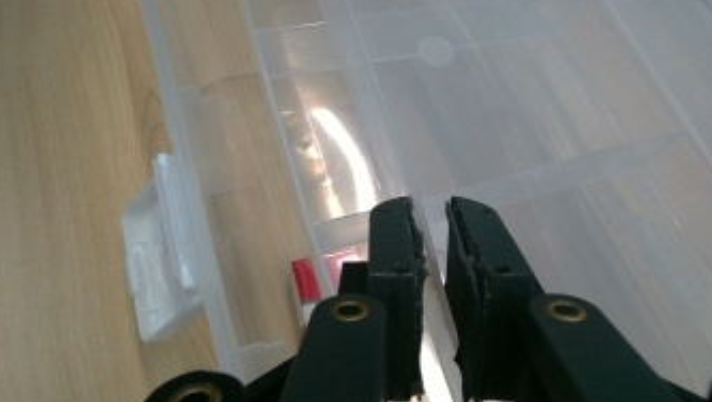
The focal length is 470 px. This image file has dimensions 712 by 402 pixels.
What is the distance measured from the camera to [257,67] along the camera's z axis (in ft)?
1.17

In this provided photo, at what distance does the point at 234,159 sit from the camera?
1.050ft

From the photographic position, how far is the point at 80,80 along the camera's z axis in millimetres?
334

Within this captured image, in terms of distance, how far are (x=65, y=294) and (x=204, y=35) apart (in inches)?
8.24

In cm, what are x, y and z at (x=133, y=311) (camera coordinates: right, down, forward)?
(-12.4, 6.2, 26.7)

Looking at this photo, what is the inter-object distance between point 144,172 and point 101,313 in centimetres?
9.1

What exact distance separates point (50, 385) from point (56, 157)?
5.50 inches

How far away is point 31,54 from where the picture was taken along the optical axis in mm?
338

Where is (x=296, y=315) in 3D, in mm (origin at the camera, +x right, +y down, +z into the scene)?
(-34, 67, 275)

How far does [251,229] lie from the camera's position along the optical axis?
0.30 meters

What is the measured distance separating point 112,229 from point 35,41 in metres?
0.16

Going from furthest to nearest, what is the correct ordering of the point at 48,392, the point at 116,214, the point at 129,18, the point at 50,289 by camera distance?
the point at 129,18 > the point at 116,214 > the point at 50,289 > the point at 48,392

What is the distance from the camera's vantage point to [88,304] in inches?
10.54

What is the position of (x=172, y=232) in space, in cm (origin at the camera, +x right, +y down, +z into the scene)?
(-7.2, 1.2, 18.9)

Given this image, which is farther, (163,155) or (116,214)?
(116,214)

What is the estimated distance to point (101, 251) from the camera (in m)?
0.28

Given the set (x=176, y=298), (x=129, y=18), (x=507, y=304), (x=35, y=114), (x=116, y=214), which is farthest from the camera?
(x=129, y=18)

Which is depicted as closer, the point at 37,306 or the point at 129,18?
the point at 37,306

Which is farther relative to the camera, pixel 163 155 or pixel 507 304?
pixel 163 155

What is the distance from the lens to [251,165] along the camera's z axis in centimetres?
31.9

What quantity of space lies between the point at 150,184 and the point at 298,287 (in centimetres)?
9.8

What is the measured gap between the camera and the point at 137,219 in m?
0.23

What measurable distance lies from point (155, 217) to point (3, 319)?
11.2cm
